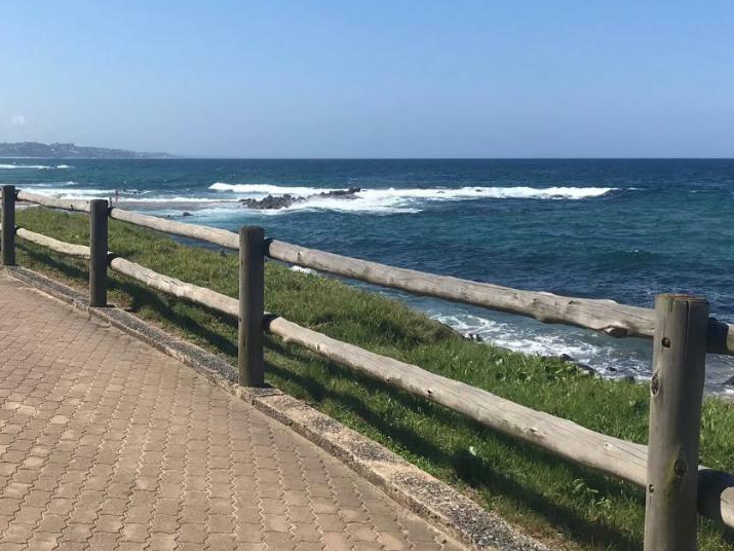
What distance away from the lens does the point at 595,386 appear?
7.72m

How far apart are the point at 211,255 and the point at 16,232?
301cm

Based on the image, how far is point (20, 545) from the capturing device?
12.7 feet

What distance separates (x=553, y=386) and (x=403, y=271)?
2.53 m

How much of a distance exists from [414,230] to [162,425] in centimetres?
3232

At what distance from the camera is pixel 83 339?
26.8 ft

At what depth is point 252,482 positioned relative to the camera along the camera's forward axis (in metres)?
4.88

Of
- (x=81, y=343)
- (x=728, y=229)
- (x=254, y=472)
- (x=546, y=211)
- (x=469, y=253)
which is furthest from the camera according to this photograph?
(x=546, y=211)

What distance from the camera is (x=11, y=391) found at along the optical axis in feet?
20.6

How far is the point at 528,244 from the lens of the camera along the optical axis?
33.3 metres

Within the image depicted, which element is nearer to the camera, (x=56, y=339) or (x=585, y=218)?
(x=56, y=339)

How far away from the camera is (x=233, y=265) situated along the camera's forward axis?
12333mm

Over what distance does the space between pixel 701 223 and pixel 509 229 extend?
11.3m

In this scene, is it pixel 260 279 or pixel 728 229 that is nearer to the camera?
pixel 260 279

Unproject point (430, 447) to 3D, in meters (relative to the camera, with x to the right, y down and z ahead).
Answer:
(0.40, 1.10, 5.73)

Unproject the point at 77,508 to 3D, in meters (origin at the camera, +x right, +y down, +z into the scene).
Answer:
(-1.46, 1.17, 4.34)

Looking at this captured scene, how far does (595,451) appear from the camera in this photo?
3888mm

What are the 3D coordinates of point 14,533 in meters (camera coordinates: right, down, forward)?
(-1.64, 1.20, 3.99)

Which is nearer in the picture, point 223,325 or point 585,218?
point 223,325

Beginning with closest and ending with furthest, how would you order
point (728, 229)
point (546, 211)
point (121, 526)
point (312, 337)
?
point (121, 526), point (312, 337), point (728, 229), point (546, 211)

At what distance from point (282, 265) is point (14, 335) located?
317 inches

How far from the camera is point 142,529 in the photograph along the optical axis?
416cm

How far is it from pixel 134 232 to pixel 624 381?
10.4 m
